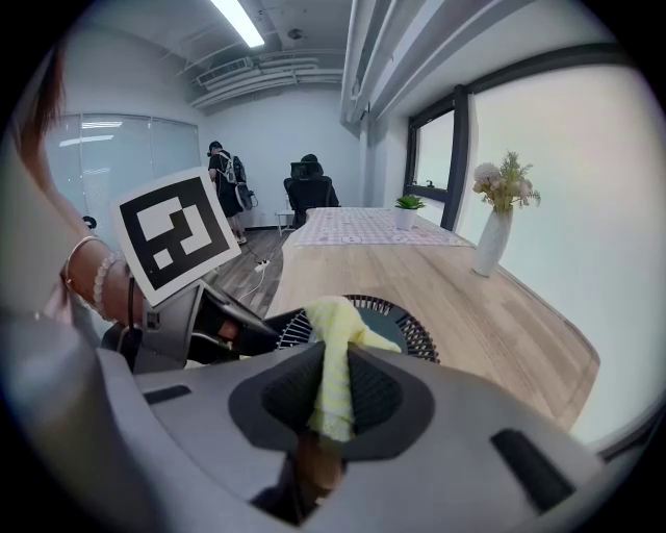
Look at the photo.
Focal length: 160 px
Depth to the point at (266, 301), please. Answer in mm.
About 1377 millimeters
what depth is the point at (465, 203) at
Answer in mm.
About 967 millimeters
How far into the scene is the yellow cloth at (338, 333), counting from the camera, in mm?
About 104 millimeters
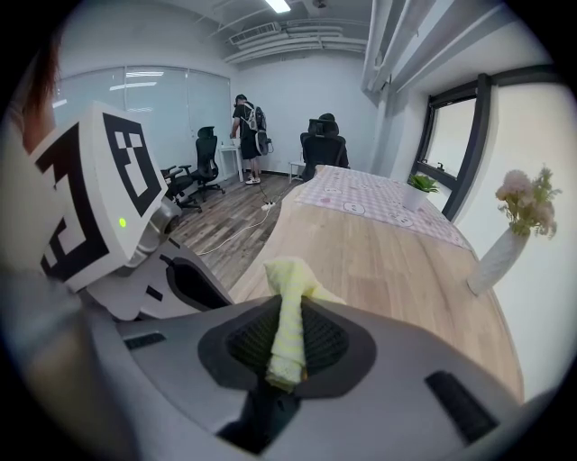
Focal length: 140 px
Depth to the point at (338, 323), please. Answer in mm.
About 61 millimeters
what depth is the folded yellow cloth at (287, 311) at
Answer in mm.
About 97 millimeters
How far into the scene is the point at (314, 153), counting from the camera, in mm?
About 1505 millimeters
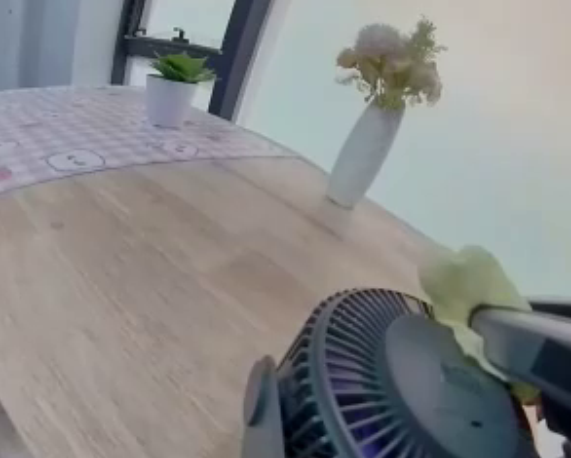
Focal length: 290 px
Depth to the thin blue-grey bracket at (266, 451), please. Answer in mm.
About 86 millimeters
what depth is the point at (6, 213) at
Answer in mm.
About 234 millimeters
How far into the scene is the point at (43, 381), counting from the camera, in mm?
About 120 millimeters
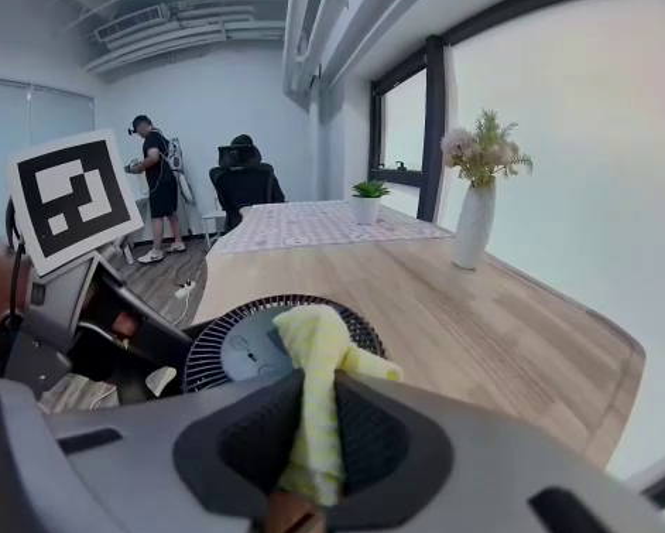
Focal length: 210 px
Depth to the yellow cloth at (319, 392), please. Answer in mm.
About 96 millimeters
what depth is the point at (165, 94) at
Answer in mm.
About 1982 millimeters
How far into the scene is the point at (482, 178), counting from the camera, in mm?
About 366 millimeters
